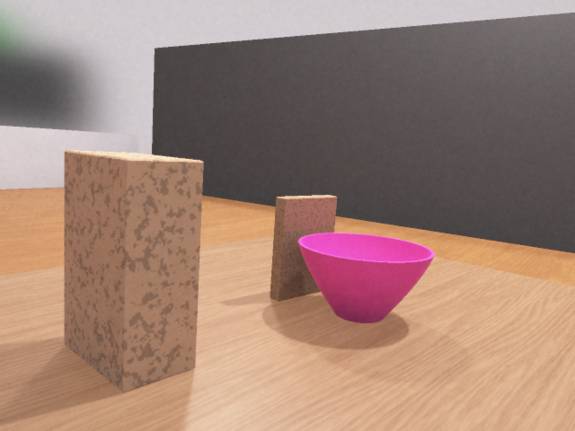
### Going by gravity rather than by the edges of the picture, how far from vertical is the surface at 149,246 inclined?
~0 degrees

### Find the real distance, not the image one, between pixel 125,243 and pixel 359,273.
~15.2 centimetres

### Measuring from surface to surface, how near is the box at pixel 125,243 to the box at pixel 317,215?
~11.4 centimetres

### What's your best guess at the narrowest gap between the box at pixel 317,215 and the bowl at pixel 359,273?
~0.5 centimetres

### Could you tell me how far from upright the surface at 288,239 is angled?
~0 degrees

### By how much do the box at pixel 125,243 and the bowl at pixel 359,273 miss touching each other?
~9.5 centimetres

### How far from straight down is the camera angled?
~82 degrees

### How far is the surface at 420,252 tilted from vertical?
~20 degrees

